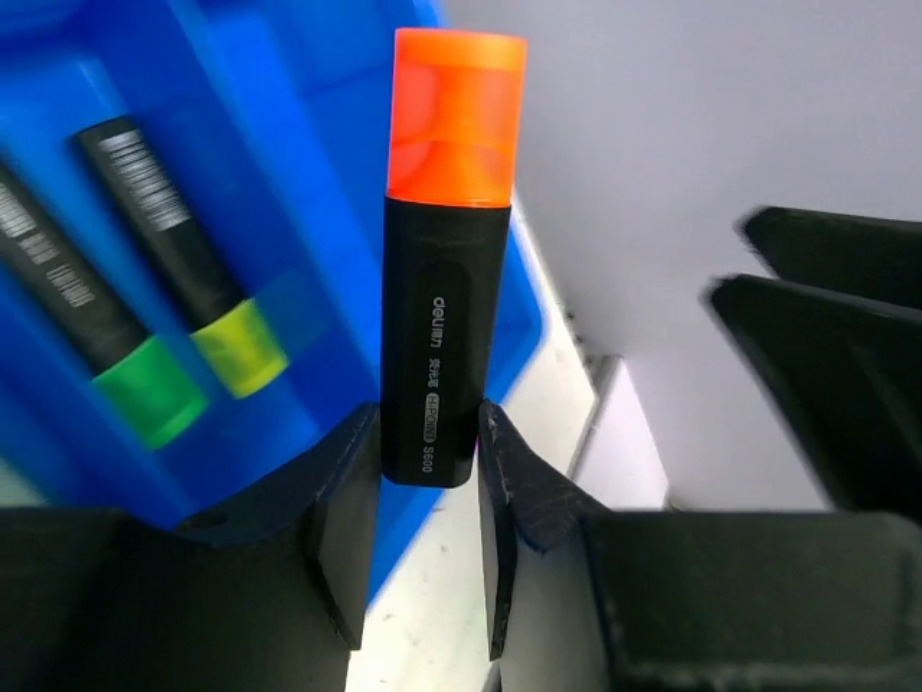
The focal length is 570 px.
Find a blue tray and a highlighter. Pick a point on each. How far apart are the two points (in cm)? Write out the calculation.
Blue tray: pixel (257, 97), depth ≈ 24.1 cm
Highlighter: pixel (458, 80), depth ≈ 10.6 cm
Offset in the image plane ≈ 10.2 cm
Depth offset = 24.1 − 10.6 = 13.5 cm
Distance = √(offset in the image plane² + depth offset²) = √(10.2² + 13.5²) = 16.9 cm
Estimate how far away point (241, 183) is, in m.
0.189
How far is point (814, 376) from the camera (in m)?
0.148
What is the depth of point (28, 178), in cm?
17.3
